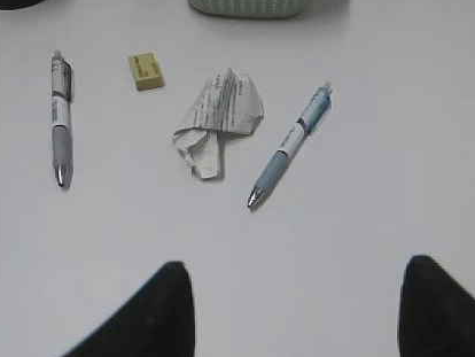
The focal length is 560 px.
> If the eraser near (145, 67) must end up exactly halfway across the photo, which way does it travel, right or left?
right
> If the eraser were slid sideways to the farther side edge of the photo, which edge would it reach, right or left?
right
